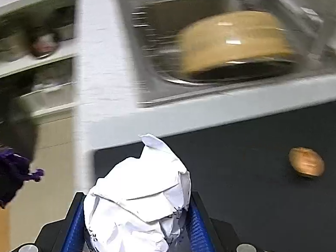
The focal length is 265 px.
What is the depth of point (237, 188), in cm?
28.0
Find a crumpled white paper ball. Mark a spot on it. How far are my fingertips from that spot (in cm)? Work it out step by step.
Where the fingertips would meet: pixel (139, 208), depth: about 12.9 cm
Crumpled white paper ball: pixel (140, 214), depth: about 10.2 cm
Forward = object depth - fingertip depth = 10.2 - 12.9 = -2.7 cm
Right of the fingertips: about 0.0 cm
Down from the fingertips: about -0.5 cm
Distance = sqrt(forward^2 + right^2 + down^2) = sqrt((-2.7)^2 + 0.0^2 + (-0.5)^2) = 2.7 cm
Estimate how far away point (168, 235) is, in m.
0.103
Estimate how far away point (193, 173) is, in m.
0.299
